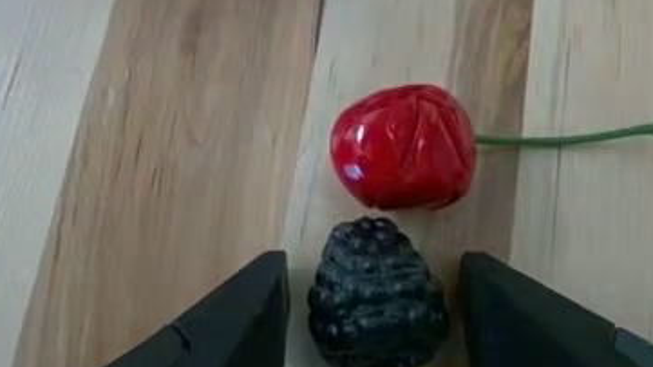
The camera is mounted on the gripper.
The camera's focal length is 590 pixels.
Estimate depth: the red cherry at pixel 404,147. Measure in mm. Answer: 98 millimeters.
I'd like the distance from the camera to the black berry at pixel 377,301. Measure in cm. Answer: Around 9.5 centimeters.
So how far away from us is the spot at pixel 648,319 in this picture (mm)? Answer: I'd say 112 millimeters.
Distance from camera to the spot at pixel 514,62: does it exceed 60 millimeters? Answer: Yep
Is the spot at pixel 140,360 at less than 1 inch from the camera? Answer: Nope
